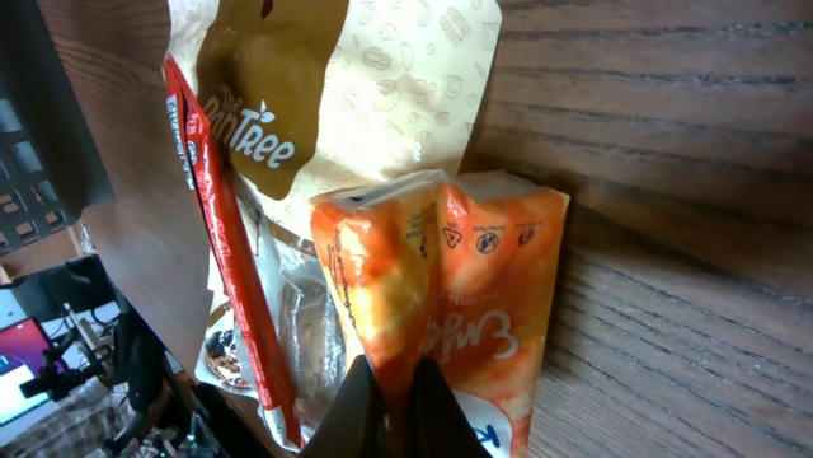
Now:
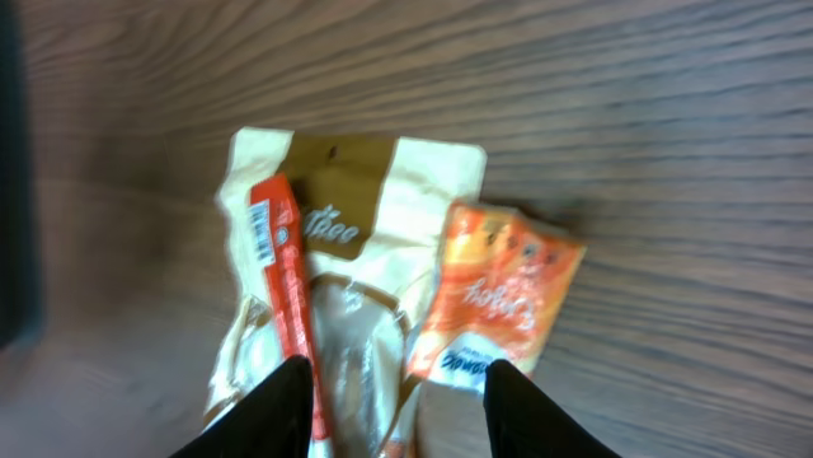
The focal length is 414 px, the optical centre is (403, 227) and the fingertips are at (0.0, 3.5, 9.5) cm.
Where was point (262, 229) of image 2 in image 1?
[176, 138]
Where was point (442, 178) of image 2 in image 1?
[418, 63]
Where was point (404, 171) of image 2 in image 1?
[358, 47]
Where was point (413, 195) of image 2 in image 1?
[368, 94]
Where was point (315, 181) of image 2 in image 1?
[244, 59]
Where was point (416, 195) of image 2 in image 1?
[372, 94]
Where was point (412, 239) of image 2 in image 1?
[361, 174]
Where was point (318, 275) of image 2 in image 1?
[254, 208]
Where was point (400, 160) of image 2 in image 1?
[353, 27]
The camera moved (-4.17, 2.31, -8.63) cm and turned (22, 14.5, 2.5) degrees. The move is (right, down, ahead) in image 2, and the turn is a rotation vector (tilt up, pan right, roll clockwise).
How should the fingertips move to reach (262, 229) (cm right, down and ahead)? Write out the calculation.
Same point in image 1: (176, 138)
Lens distortion: small
Corrected for the turn = (176, 138) rotated by (-22, -14.5, -2.5) degrees = (14, 313)
Disparity in x = 14 - 262 = -248 px
Pixels from centre = 14 - 403 = -389 px
Depth = (focal length * move right - pixels from centre * move ahead) / disparity = (414 * (-4.17) - (-389) * (-8.63)) / (-248) = (-1726.38 - 3357.07) / (-248) = -5083.45 / (-248) = 20.5 cm
Right of the camera = (x - centre x) * depth / focal length = (262 - 403) * 20.5 / 414 = -7.0 cm
Down from the camera = (y - centre y) * depth / focal length = (229 - 227) * 20.5 / 414 = 0.1 cm
Offset = (right, down, depth) - fingertips = (-7.0, 0.1, 20.5) - (0.0, 3.5, 9.5) = (-7.0, -3.4, 11.0) cm
Between the fingers? no
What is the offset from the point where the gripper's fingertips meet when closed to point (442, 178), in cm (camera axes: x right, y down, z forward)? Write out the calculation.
Same point in image 1: (418, 63)
Lens distortion: small
Corrected for the turn = (418, 63) rotated by (-22, -14.5, -2.5) degrees = (310, 231)
Disparity in x = 310 - 442 = -132 px
Pixels from centre = 310 - 403 = -93 px
Depth = (focal length * move right - pixels from centre * move ahead) / disparity = (414 * (-4.17) - (-93) * (-8.63)) / (-132) = (-1726.38 - 802.59) / (-132) = -2528.97 / (-132) = 19.2 cm
Right of the camera = (x - centre x) * depth / focal length = (442 - 403) * 19.2 / 414 = 1.8 cm
Down from the camera = (y - centre y) * depth / focal length = (178 - 227) * 19.2 / 414 = -2.3 cm
Offset = (right, down, depth) - fingertips = (1.8, -2.3, 19.2) - (0.0, 3.5, 9.5) = (1.8, -5.8, 9.7) cm
Between the fingers? no
